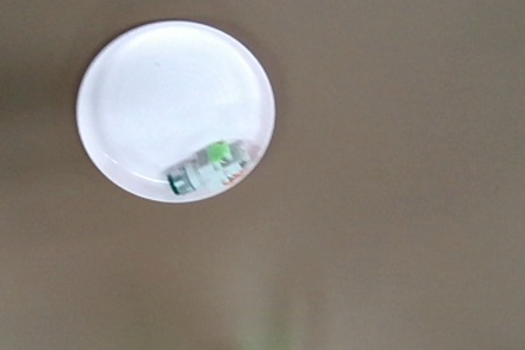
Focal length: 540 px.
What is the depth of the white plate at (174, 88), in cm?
51.0
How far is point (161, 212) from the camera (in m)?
0.59
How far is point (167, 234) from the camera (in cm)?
60.7
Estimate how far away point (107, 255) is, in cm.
61.6
